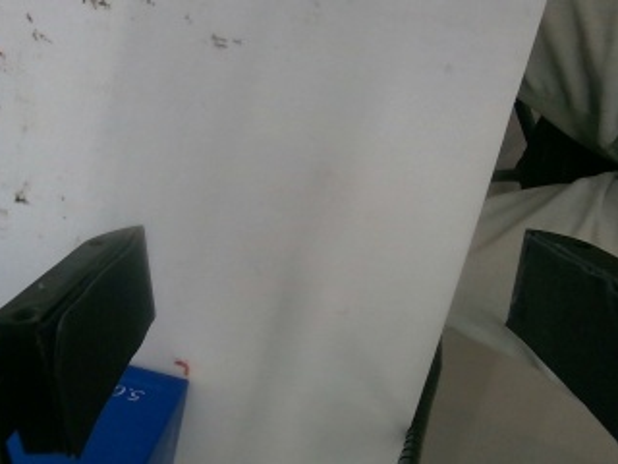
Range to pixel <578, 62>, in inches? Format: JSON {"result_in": 15}
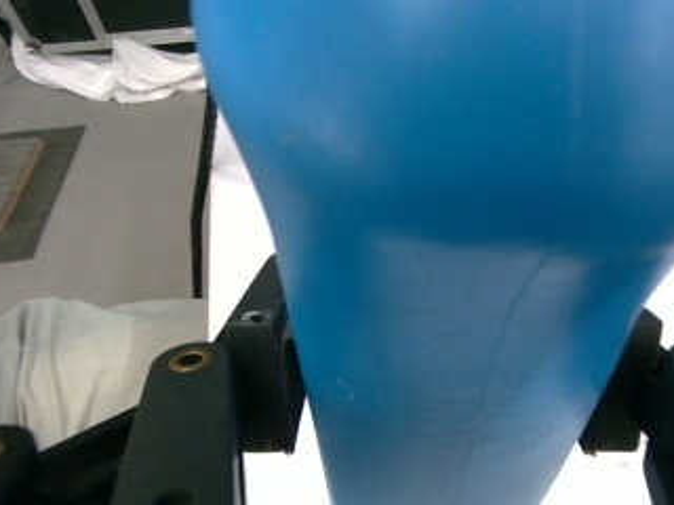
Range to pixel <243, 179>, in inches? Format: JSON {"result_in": 16}
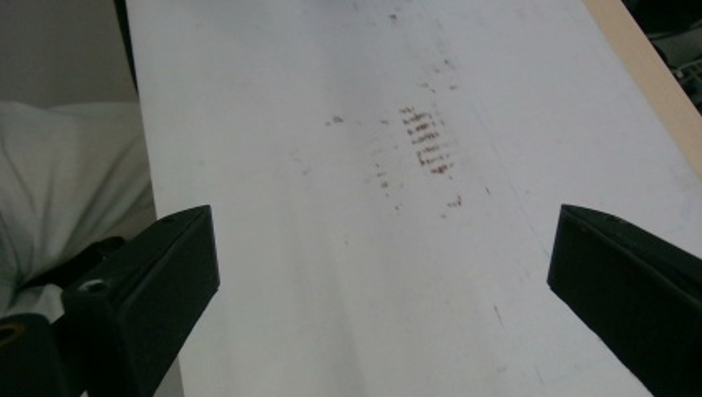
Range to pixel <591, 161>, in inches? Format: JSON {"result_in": 14}
